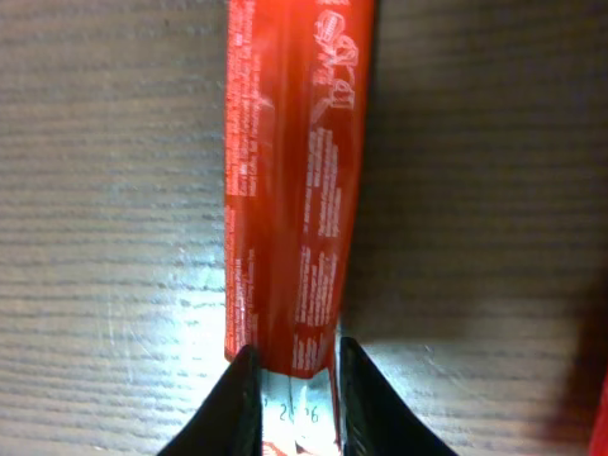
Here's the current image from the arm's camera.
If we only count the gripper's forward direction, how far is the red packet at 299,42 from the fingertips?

0.8 inches.

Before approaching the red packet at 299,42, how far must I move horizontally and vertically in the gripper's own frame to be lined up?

0.1 inches right, 2.8 inches up.

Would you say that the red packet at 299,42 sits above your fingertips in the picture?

Yes.

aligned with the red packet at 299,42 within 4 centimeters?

No.

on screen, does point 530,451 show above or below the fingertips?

Below.

